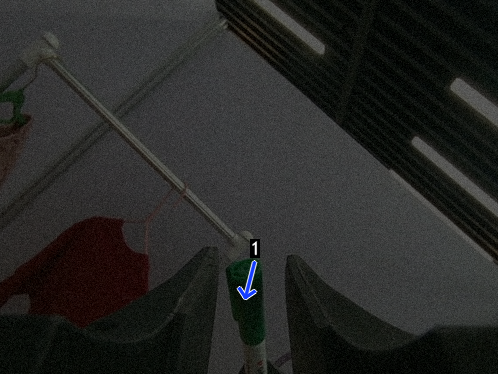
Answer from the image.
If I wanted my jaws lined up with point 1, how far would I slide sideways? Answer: left 0.1 centimeters
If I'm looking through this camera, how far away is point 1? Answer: about 13.3 centimeters
